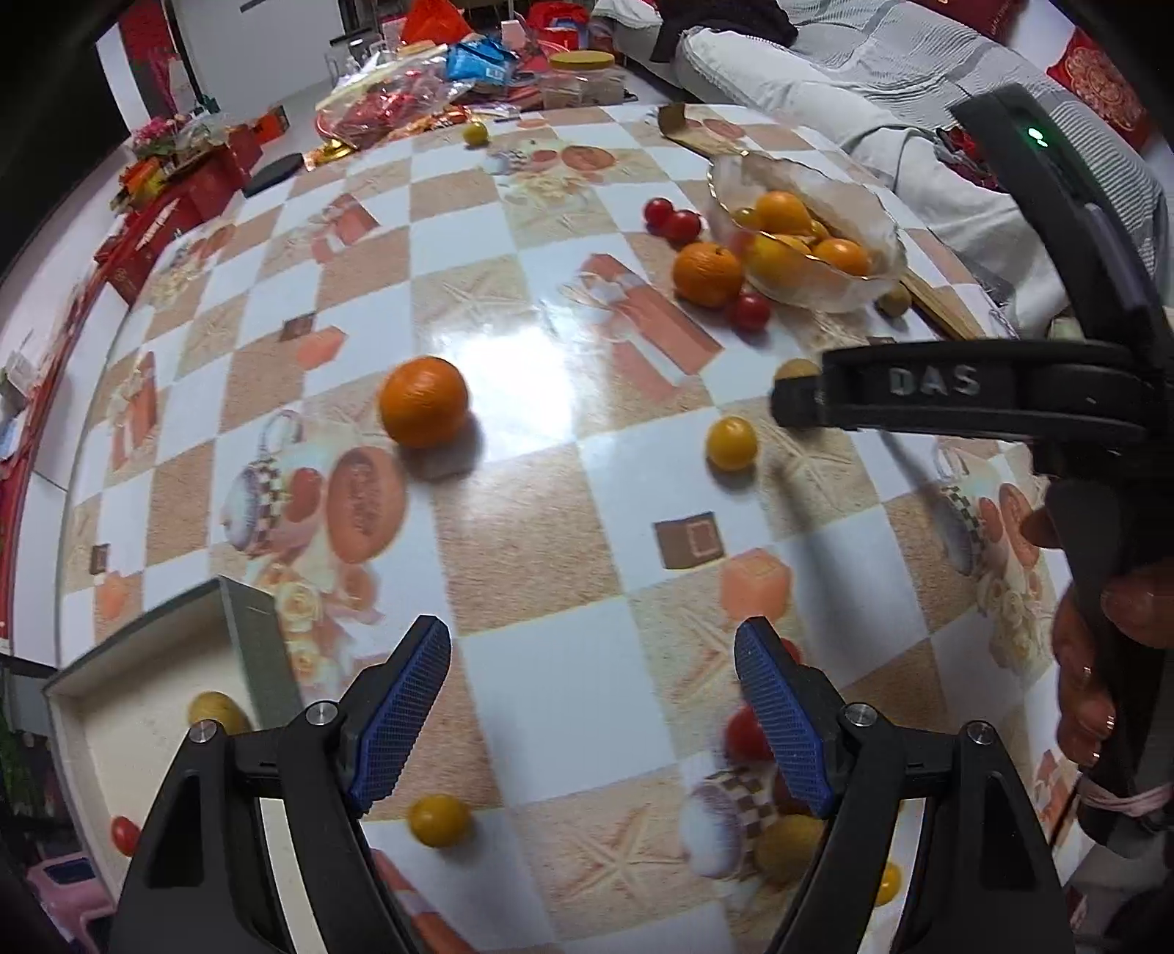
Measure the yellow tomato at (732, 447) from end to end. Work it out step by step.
Physical span ~ 2.3 cm
Edges: (732, 415), (732, 472)
Apparent span = 472 - 415 = 57 px
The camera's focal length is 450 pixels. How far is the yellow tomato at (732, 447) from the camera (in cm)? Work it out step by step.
Distance = focal length * physical span / apparent span = 450 * 2.3 / 57 = 18.2 cm
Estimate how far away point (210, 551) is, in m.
0.165
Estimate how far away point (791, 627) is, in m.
0.160
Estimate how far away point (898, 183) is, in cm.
63.7
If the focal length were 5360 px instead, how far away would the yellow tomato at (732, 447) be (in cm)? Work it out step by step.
Distance = focal length * physical span / apparent span = 5360 * 2.3 / 57 = 216.3 cm
